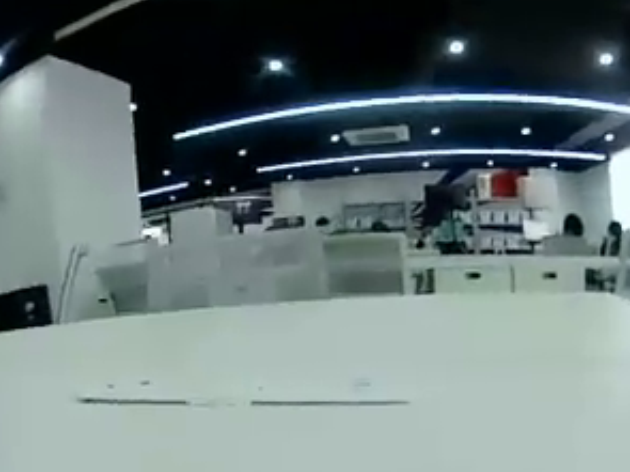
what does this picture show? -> A blurry, low view over a white surface into an office-like room with light partitions, shelving and a dark ceiling with bright lights.
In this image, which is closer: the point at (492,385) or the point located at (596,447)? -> The point located at (596,447)
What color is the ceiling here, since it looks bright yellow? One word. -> Black
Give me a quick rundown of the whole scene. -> The view looks across a white surface toward a large indoor room with pale partitions, cabinets and shelves. The ceiling is dark, with curved strip lights and small spotlights. A few dark, head-like shapes show in the background, and the image is quite blurry.
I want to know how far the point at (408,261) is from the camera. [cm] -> 216.4 centimeters
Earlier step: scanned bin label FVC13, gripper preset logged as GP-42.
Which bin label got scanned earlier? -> The scanned bin label was FVC13.
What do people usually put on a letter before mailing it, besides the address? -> A postage stamp
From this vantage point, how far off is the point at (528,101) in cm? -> 463.7 centimeters
